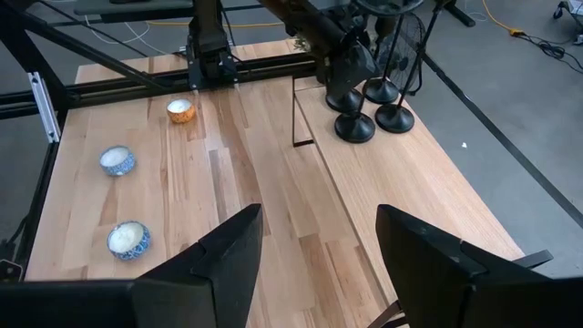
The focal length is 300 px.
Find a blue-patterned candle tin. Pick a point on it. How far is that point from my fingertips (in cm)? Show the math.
Where the fingertips would meet: pixel (325, 214), depth: about 10.9 cm
Blue-patterned candle tin: pixel (126, 255), depth: about 47.7 cm
Forward = object depth - fingertip depth = 47.7 - 10.9 = 36.8 cm
Right of the fingertips: about -29.0 cm
Down from the fingertips: about 13.1 cm
Straight-line distance = sqrt(forward^2 + right^2 + down^2) = sqrt(36.8^2 + (-29.0)^2 + 13.1^2) = 48.7 cm
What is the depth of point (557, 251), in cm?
144.2
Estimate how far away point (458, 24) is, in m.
2.844
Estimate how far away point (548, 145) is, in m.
1.899
